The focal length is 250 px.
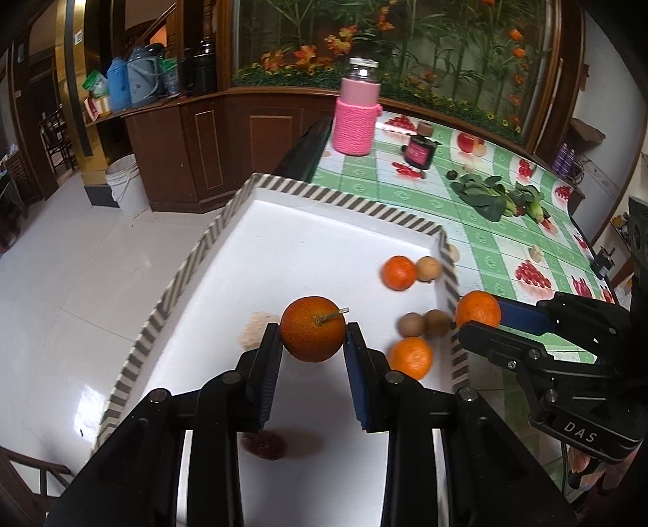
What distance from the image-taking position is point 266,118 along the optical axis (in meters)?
1.14

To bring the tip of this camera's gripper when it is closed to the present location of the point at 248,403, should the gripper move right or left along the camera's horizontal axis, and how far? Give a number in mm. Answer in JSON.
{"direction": "left", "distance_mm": 21}

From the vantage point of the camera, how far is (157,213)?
1.45 meters

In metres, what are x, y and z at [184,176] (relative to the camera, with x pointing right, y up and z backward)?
(-0.741, 0.520, -1.254)

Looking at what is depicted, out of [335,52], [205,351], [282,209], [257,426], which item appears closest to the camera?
[257,426]

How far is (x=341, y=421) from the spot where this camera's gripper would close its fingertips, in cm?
7.9

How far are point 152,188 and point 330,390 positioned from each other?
1671 millimetres

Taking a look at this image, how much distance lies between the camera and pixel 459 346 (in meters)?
0.17

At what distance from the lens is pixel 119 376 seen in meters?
0.11

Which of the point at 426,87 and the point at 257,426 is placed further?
the point at 426,87

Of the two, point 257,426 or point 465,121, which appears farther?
point 465,121

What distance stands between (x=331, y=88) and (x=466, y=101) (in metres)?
0.76

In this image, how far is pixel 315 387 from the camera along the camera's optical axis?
6.46 inches

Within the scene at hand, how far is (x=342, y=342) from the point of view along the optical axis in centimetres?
11.2

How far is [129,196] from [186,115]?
75.1cm

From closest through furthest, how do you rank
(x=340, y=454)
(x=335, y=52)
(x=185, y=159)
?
(x=340, y=454)
(x=335, y=52)
(x=185, y=159)

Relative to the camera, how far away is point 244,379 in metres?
0.08

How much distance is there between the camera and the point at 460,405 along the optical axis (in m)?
0.06

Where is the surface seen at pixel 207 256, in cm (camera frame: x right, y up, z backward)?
(-9.1, 0.8, -20.5)

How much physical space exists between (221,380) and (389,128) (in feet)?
2.03

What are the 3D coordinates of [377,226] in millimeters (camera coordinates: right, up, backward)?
(74, 45, -273)

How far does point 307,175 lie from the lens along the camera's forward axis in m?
0.35

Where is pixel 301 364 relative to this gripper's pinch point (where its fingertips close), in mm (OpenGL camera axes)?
(-8, -38, -44)

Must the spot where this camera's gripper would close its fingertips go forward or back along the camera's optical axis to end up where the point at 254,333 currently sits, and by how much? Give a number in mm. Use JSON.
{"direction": "forward", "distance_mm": 35}

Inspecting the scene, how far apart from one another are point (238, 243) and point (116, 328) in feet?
3.74

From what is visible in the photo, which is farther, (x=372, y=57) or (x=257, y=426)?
(x=372, y=57)

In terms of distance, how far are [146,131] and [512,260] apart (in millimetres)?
1610
